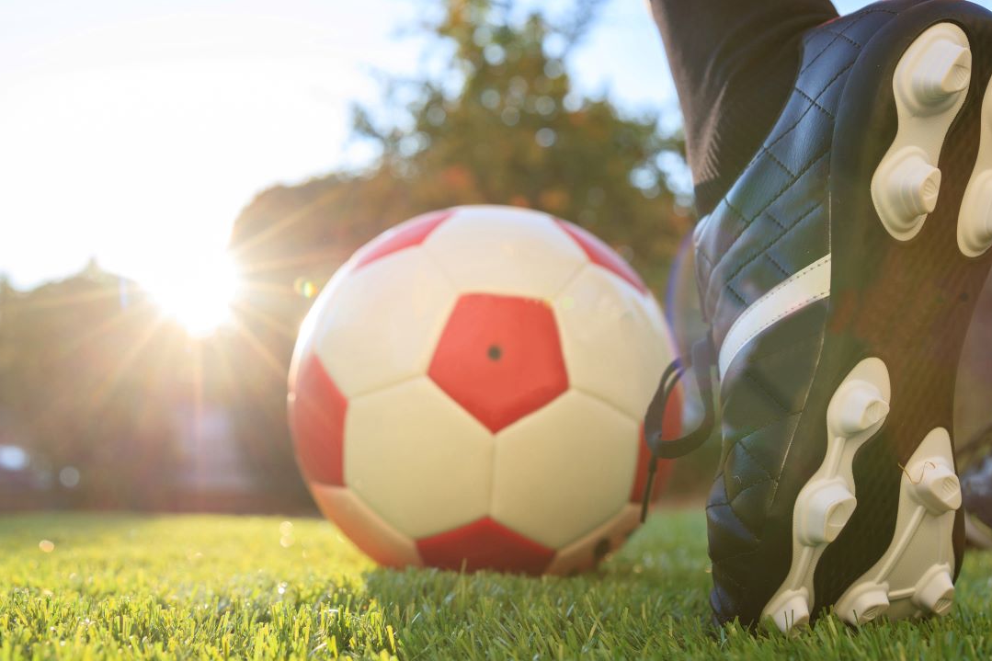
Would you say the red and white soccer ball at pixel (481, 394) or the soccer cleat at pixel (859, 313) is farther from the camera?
the red and white soccer ball
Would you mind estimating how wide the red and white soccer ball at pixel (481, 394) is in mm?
234 mm
